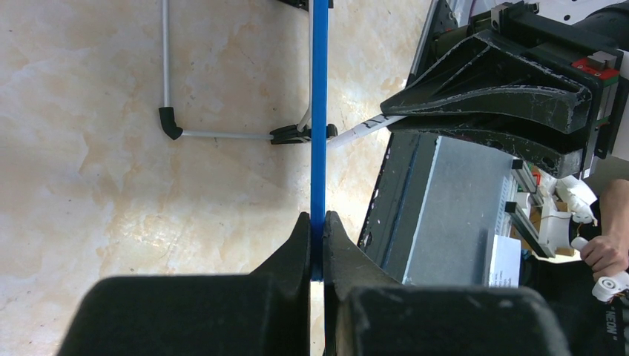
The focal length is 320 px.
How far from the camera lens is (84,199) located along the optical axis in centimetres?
21.7

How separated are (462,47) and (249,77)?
185 mm

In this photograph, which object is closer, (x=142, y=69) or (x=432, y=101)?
(x=432, y=101)

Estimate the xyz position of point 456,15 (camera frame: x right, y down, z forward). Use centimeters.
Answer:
(26.1, -31.0, 60.7)

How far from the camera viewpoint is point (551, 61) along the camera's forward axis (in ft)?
0.545

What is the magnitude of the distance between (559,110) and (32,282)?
0.319 meters

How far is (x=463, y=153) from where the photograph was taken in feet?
2.105

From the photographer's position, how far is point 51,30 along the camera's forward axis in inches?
8.01

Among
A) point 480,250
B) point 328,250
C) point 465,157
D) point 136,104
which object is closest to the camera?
point 328,250

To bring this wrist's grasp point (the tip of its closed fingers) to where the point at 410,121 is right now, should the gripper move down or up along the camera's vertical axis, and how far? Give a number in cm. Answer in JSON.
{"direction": "up", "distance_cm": 6.1}

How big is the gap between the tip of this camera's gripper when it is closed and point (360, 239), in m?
0.290

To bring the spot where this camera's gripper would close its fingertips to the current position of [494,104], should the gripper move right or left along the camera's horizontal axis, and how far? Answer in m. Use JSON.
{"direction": "right", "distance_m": 0.103}

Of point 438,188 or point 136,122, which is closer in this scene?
point 136,122

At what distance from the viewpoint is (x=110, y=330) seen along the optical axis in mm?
30

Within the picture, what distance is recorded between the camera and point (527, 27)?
0.620 ft

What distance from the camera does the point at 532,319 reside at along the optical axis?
3.1 cm

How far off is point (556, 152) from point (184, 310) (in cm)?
20.5

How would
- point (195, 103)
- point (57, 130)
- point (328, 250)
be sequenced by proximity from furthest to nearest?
point (195, 103)
point (57, 130)
point (328, 250)

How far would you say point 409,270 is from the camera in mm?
505

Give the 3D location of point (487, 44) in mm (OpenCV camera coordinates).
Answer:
(108, -86, 204)

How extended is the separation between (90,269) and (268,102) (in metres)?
0.201

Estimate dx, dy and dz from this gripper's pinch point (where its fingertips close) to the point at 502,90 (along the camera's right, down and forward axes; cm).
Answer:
(10.3, -6.9, 3.0)

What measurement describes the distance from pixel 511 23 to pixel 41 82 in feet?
0.978

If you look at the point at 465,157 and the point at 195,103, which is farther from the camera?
the point at 465,157

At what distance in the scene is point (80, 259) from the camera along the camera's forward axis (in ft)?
0.707

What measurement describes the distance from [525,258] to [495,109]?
3.361 feet

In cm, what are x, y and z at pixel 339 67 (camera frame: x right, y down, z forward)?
(2.4, -13.5, 39.2)
